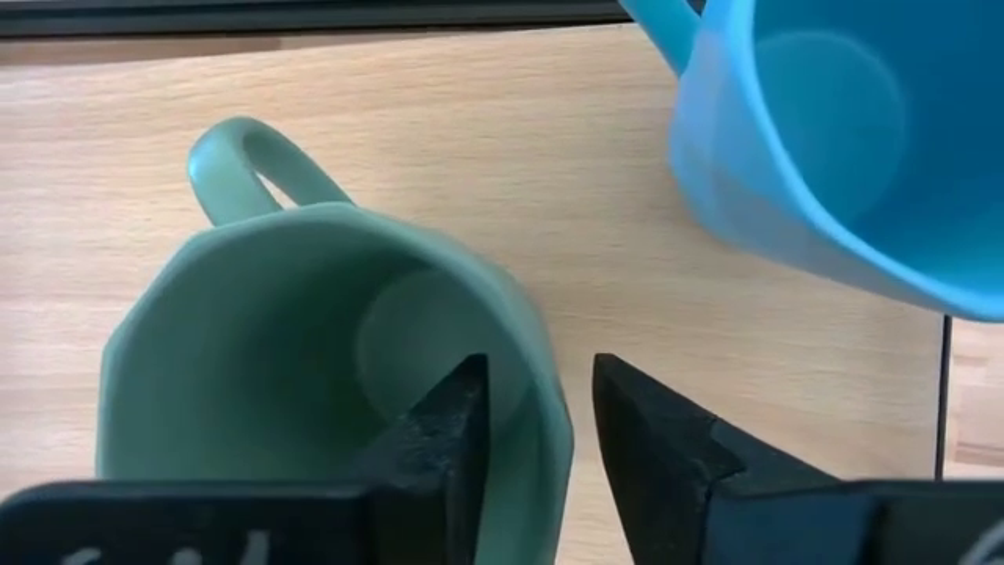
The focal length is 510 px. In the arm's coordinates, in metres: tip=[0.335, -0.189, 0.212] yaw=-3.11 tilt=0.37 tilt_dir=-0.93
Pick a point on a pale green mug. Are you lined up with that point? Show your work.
Pale green mug: pixel (314, 361)
Where the gripper would land: (570, 325)
Error right in the image ≈ -0.073 m
Error up in the image ≈ -0.007 m
Image right, in the arm's axes = (cos(yaw), sin(yaw)) = (cos(-3.11), sin(-3.11)) = (-1.000, -0.032)
Image up, in the arm's axes = (-sin(yaw), cos(yaw)) = (0.032, -1.000)
Move = error right × image right + error up × image up = -0.073 × (-1.000, -0.032) + (-0.007) × (0.032, -1.000) = (0.073, 0.009) m
New position = tip + move = (0.335, -0.189) + (0.073, 0.009) = (0.408, -0.180) m
Distance to move = √(0.073² + 0.009²) = 0.074 m
Lined up (within 0.02 m)? 0.074 ≥ 0.02, so no
